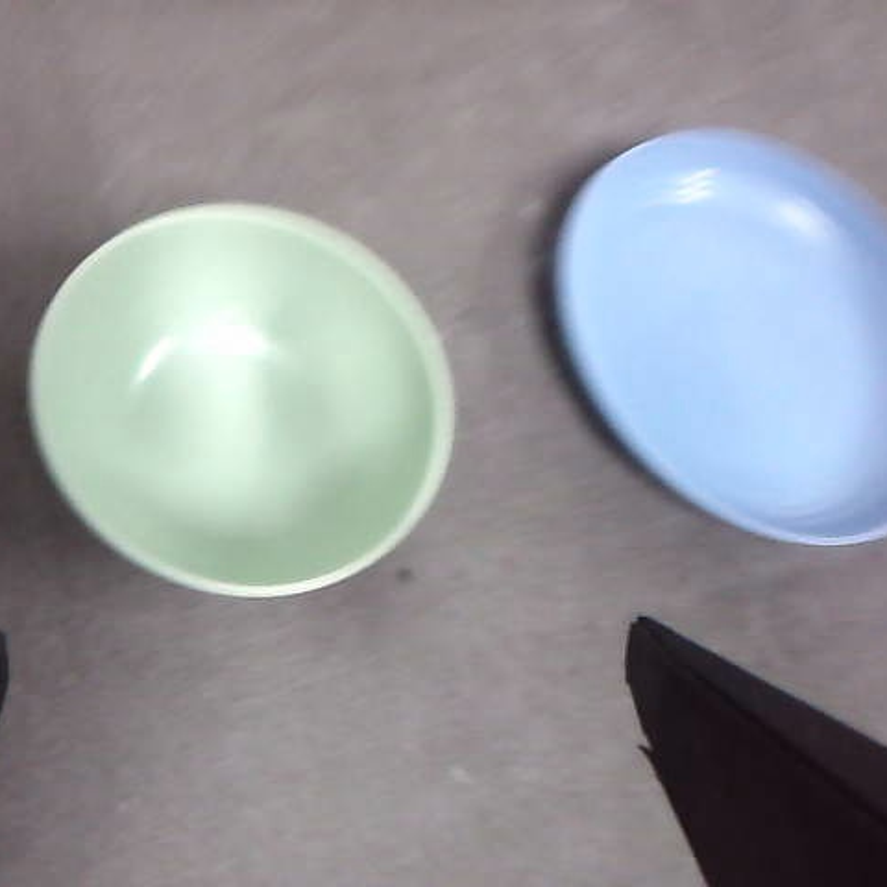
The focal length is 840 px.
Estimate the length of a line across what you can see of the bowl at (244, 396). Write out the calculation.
Real size ≈ 13.8 cm
Opposite edges: (93, 251), (391, 549)
Size in pixels = √((391 − 93)² + (549 − 251)²) = 421 px
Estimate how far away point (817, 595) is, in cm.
36.5
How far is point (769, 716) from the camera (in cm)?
9.1
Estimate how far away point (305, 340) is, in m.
0.343
